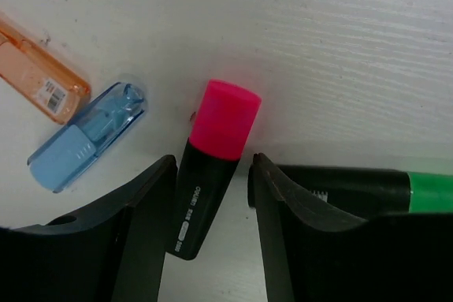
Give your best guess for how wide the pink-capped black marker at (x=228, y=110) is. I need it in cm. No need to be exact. 3 cm
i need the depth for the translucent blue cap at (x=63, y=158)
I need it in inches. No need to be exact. 7 in
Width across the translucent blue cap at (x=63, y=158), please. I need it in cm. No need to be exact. 2 cm
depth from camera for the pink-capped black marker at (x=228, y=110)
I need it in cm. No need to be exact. 14 cm
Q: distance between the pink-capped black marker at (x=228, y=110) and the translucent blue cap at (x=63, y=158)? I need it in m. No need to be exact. 0.10 m
